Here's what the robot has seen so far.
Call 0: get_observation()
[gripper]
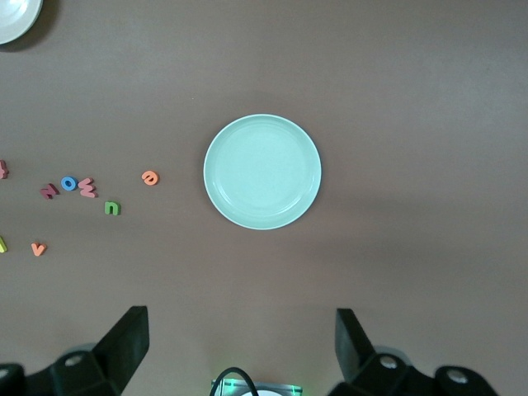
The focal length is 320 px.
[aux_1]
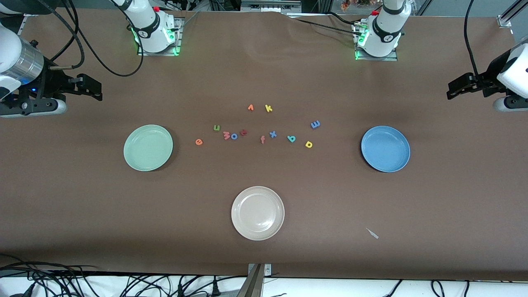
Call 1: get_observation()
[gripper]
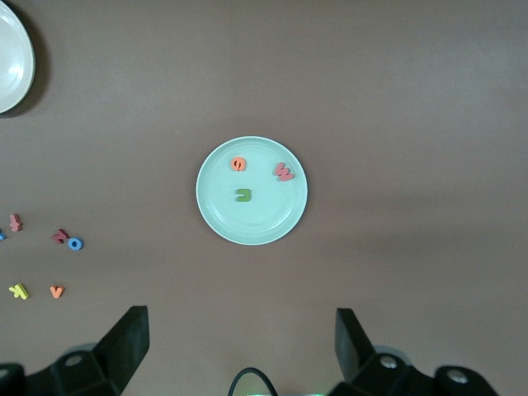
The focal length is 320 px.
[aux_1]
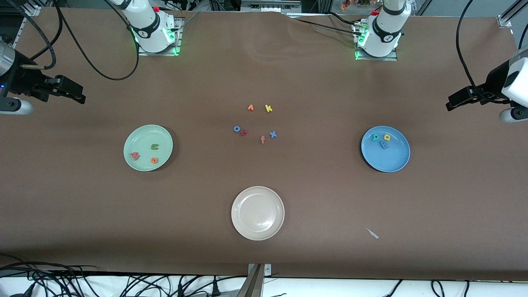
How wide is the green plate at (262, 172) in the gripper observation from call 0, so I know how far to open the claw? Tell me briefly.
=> roughly 7.9 inches
